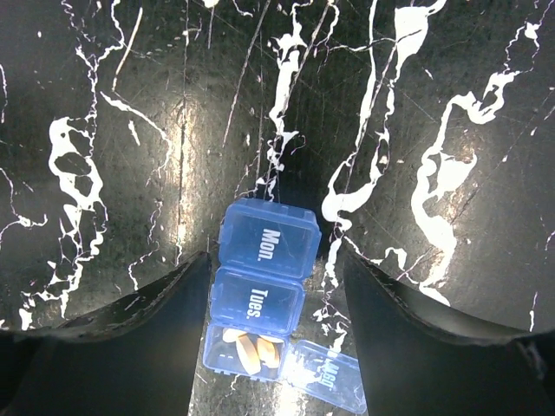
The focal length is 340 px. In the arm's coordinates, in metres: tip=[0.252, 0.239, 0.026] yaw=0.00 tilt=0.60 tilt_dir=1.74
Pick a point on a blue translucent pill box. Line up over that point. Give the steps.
Blue translucent pill box: at (260, 290)
Where the gripper would land: (276, 255)
Offset right in the image ≈ -0.007 m
Offset up in the image ≈ -0.013 m
Image right, in the arm's axes = (cos(yaw), sin(yaw)) = (cos(0.00), sin(0.00)) = (1.000, 0.000)
Image up, in the arm's axes = (-sin(yaw), cos(yaw)) = (0.000, 1.000)
Move = offset right * image right + offset up * image up = -0.007 * (1.000, 0.000) + (-0.013) * (0.000, 1.000) = (-0.007, -0.013) m
Goal = tip + move = (0.252, 0.239) + (-0.007, -0.013) = (0.245, 0.226) m
Distance to move = sqrt((-0.007)^2 + (-0.013)^2) = 0.015 m
Lined up to begin with (within 0.02 m)? 0.015 < 0.02, so yes
